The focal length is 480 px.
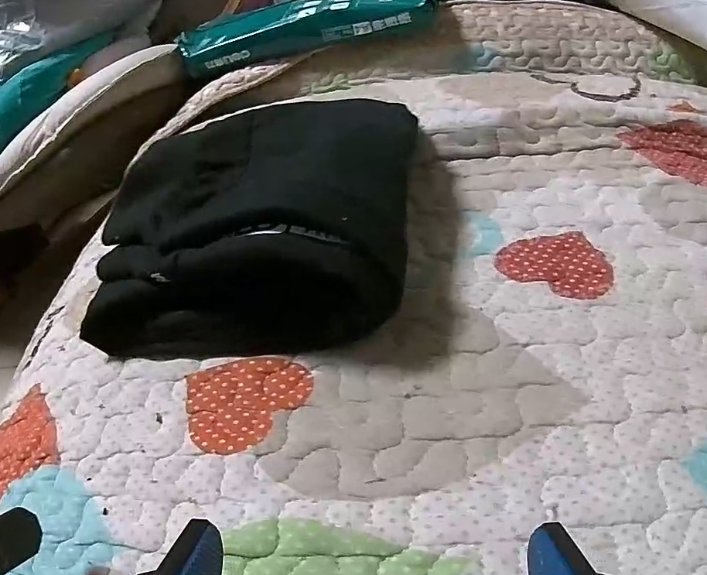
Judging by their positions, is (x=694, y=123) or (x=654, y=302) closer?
(x=654, y=302)

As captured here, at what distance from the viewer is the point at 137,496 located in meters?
0.168

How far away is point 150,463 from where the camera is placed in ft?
0.589

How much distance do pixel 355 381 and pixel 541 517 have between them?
0.095 meters

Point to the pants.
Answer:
[264,229]

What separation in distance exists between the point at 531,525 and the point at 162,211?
0.738ft

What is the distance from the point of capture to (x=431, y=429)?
0.569ft

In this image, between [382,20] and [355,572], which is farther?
[382,20]

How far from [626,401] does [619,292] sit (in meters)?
0.069

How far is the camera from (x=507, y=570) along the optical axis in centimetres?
12.3

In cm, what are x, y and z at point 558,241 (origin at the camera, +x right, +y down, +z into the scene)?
(11.3, -3.0, 24.9)

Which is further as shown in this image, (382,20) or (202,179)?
(382,20)

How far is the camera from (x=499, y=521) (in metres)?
0.138

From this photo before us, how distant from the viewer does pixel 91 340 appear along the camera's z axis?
0.749 ft

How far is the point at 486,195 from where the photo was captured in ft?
0.963

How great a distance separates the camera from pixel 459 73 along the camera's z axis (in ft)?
1.686

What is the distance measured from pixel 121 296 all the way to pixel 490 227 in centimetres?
20.4

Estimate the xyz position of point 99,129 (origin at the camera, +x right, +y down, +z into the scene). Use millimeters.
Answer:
(-323, -222, 533)
